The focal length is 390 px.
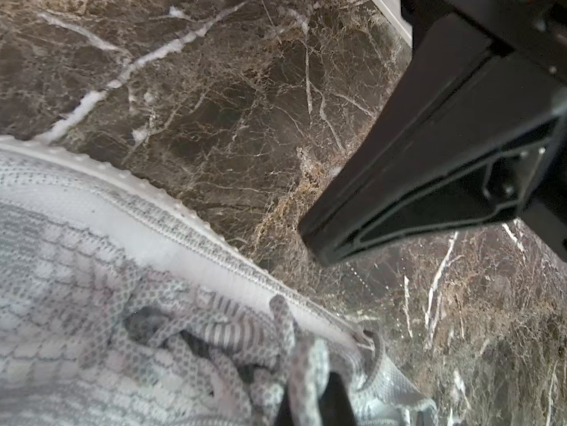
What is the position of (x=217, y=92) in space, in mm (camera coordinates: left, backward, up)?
(37, -214, 64)

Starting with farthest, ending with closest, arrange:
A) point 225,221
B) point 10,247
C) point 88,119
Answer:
point 225,221
point 88,119
point 10,247

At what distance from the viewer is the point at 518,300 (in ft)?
1.099

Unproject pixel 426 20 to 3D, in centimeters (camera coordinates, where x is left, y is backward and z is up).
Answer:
(-4.6, -11.5, 5.8)

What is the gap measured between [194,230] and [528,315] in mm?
319

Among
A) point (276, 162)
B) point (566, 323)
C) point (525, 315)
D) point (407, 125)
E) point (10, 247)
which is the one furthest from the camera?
point (566, 323)

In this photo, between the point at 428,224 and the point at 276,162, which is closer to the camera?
the point at 428,224

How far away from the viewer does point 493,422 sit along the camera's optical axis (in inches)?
11.44

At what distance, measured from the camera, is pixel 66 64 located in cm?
17.8

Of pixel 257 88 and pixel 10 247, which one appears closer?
pixel 10 247

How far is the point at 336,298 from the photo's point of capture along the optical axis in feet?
0.768

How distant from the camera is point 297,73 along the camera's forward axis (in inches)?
9.66

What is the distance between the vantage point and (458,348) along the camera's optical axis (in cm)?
28.3

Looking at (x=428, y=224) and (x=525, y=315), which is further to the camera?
(x=525, y=315)

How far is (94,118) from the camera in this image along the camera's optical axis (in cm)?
18.1

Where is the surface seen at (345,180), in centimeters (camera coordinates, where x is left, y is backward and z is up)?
(-1.7, -10.5, 0.9)

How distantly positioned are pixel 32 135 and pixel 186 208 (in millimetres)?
69

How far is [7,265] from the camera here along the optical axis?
13.8 cm

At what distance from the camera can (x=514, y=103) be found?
0.285 ft

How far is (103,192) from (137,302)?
0.134 ft

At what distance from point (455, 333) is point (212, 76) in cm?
23.9

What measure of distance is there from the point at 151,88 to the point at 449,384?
0.262 metres

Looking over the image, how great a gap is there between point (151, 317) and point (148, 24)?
0.456ft
